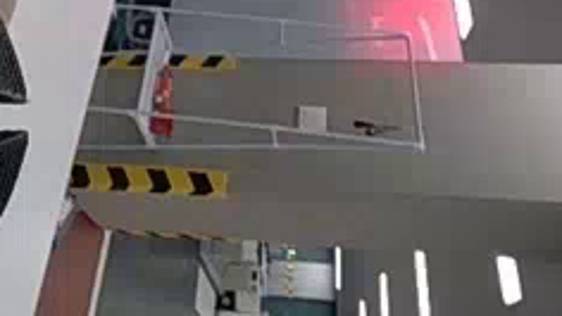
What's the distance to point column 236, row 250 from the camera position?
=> 7641 mm.
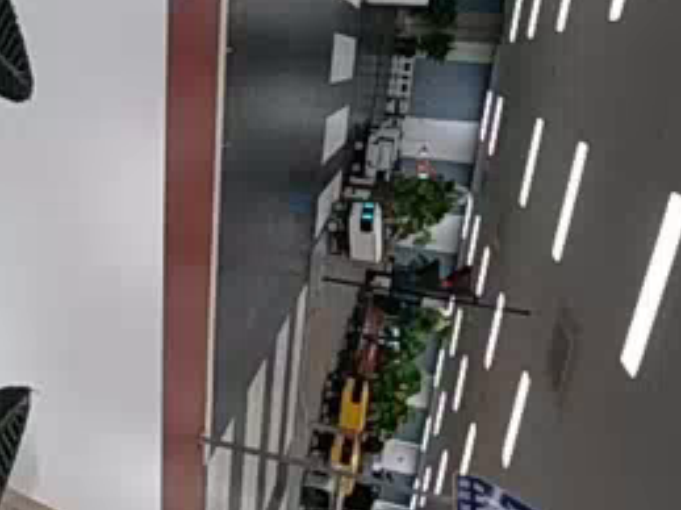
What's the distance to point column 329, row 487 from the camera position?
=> 8165 mm.
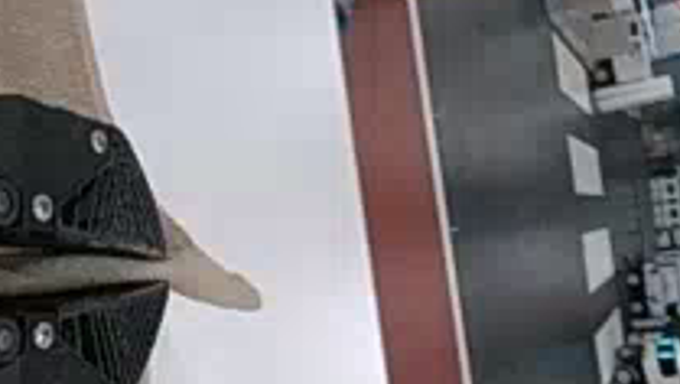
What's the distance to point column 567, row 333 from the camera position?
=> 5263 mm.
